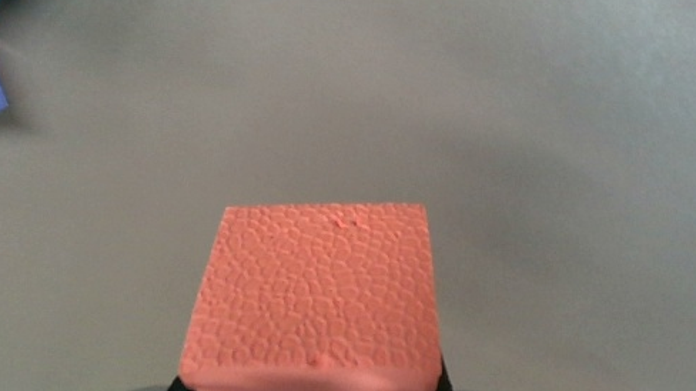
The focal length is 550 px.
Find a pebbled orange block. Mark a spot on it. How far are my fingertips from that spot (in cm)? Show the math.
Where the fingertips would meet: at (320, 379), depth ≈ 16.4 cm
Pebbled orange block: at (311, 364), depth ≈ 11.9 cm
Forward = object depth − fingertip depth = 11.9 − 16.4 = -4.5 cm
Right of the fingertips ≈ 0.1 cm
Down from the fingertips ≈ -2.0 cm
Distance = √(forward² + right² + down²) = √((-4.5)² + 0.1² + (-2.0)²) = 4.9 cm
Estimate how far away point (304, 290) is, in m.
0.136
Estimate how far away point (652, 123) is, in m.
0.387
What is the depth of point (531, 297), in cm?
45.5
